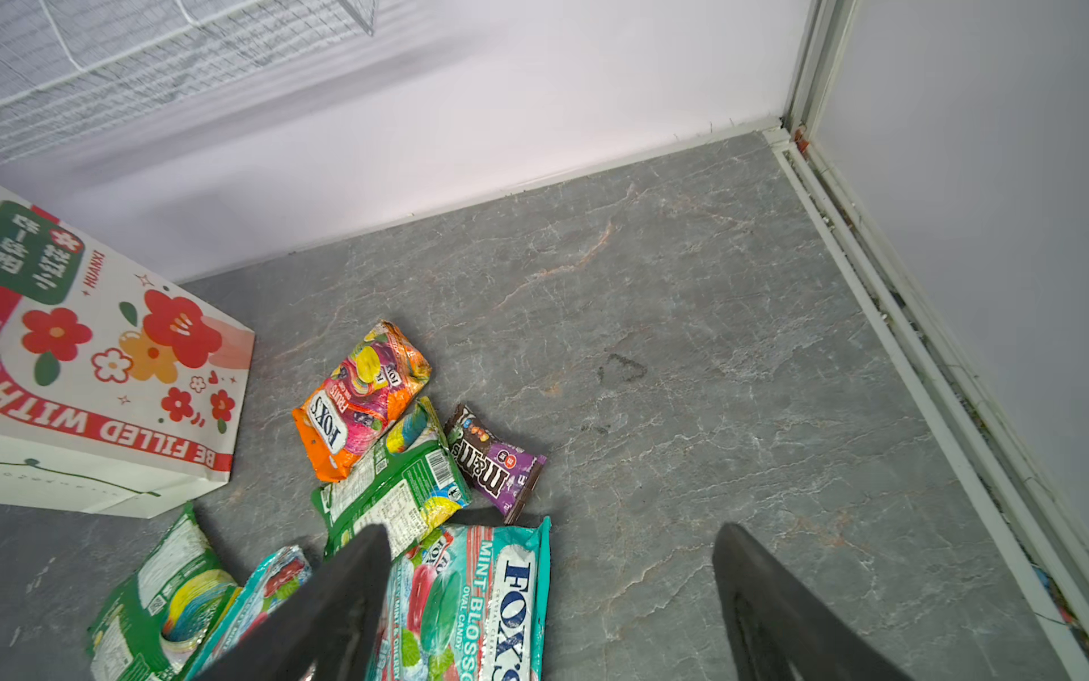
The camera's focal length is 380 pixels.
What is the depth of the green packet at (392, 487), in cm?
34.2
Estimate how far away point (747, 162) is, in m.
0.491
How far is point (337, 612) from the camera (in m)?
0.081
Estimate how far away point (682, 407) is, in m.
0.362
